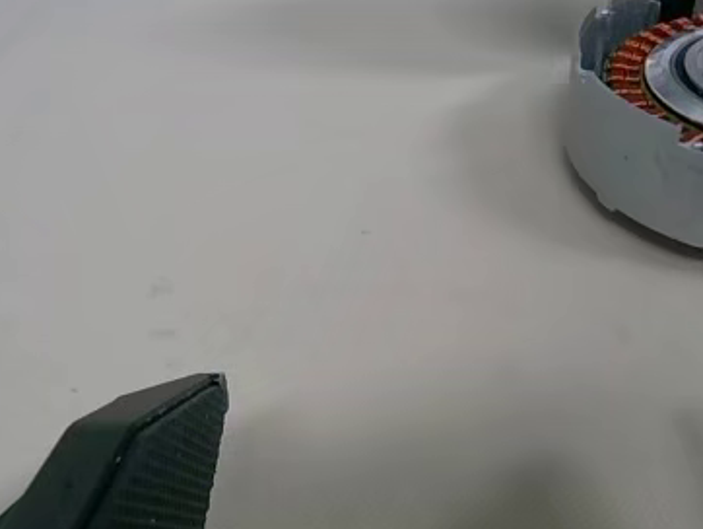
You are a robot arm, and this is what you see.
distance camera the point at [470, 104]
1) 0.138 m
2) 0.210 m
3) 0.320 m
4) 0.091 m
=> 2
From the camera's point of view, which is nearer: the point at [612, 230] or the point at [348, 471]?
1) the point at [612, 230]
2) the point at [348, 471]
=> 2
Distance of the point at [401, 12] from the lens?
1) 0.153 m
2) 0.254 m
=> 2
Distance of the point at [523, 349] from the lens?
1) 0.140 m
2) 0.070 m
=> 1
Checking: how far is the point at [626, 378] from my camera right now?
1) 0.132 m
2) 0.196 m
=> 1
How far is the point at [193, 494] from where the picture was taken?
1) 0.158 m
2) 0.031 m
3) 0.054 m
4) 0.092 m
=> 4
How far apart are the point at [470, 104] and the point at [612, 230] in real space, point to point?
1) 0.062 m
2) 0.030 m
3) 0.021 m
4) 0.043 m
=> 1
